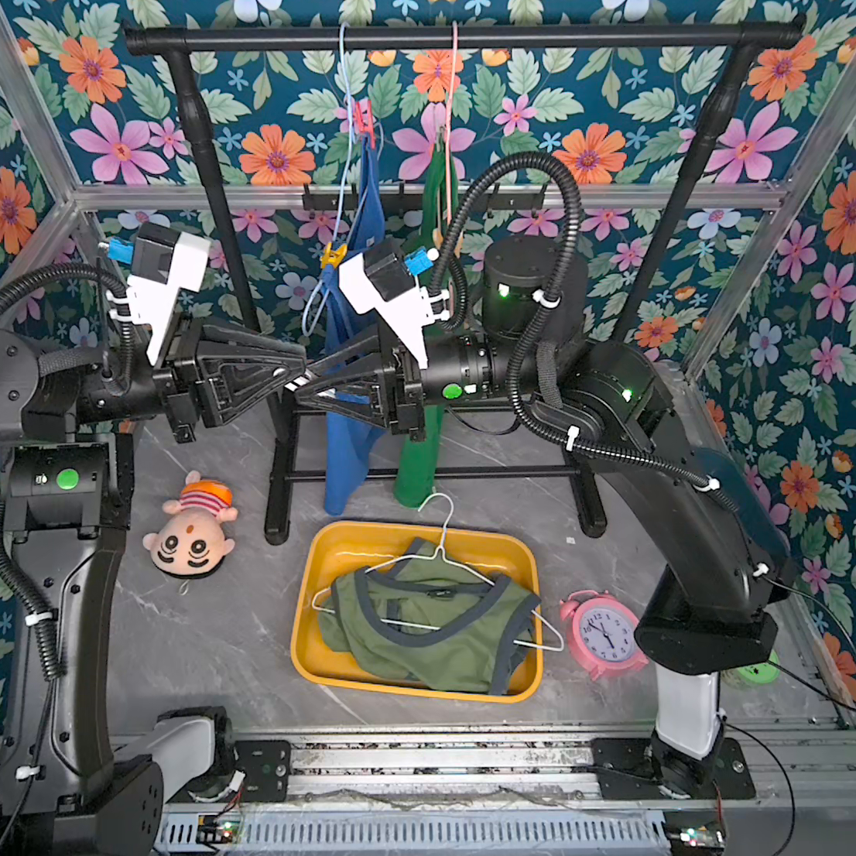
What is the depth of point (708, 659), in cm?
47.6
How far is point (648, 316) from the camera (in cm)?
117.4
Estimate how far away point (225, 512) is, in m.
0.945
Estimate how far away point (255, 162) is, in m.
0.917
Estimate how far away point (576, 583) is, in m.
0.925
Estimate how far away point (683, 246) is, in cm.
104.5
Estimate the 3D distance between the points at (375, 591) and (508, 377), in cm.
53.3
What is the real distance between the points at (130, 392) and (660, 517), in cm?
41.1
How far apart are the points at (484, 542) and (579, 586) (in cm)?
17.5
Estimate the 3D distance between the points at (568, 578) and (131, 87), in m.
1.010
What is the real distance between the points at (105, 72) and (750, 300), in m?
1.160
